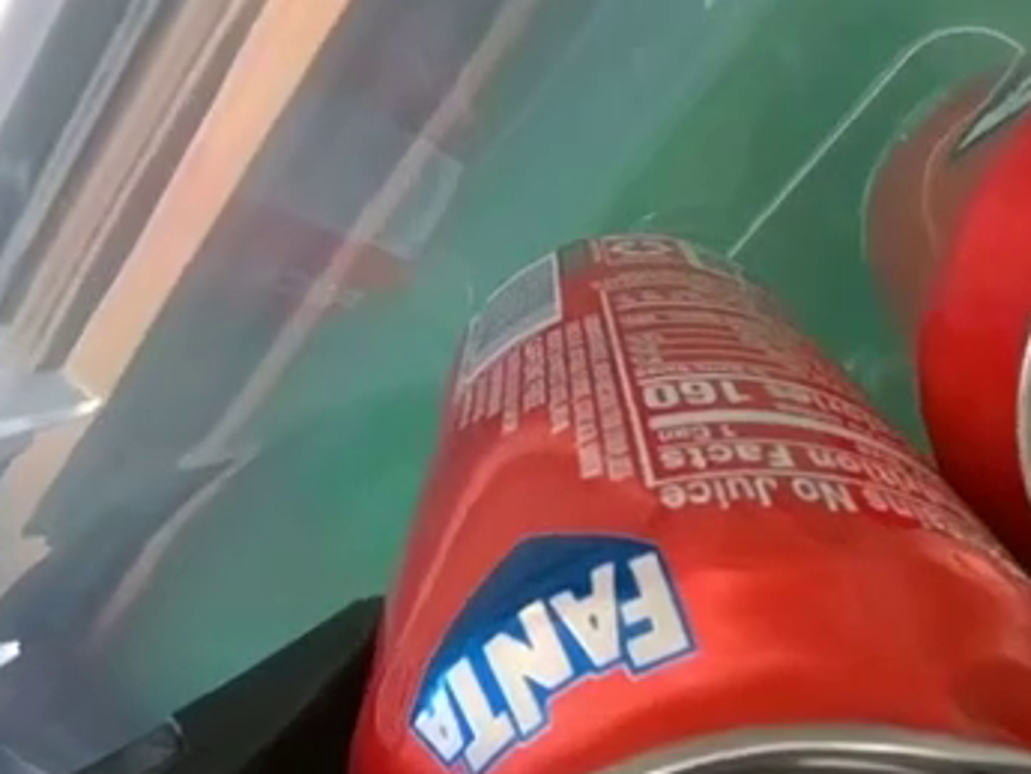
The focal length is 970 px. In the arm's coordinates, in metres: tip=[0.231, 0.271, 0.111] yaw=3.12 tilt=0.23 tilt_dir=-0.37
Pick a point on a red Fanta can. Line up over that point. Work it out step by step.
Red Fanta can: pixel (697, 617)
Going straight down, the gripper lands at: (704, 644)
Gap right in the picture ≈ 0.006 m
Gap up in the picture ≈ 0.023 m
Picture right, in the arm's axes = (cos(yaw), sin(yaw)) = (cos(3.12), sin(3.12)) = (-1.000, 0.022)
Picture up, in the arm's axes = (-sin(yaw), cos(yaw)) = (-0.022, -1.000)
Move = gap right × picture right + gap up × picture up = 0.006 × (-1.000, 0.022) + 0.023 × (-0.022, -1.000) = (-0.007, -0.023) m
New position = tip + move = (0.231, 0.271) + (-0.007, -0.023) = (0.224, 0.248) m
Length of the move = √((-0.007)² + (-0.023)²) = 0.024 m
Lined up already (within 0.02 m)? 0.024 ≥ 0.02, so no
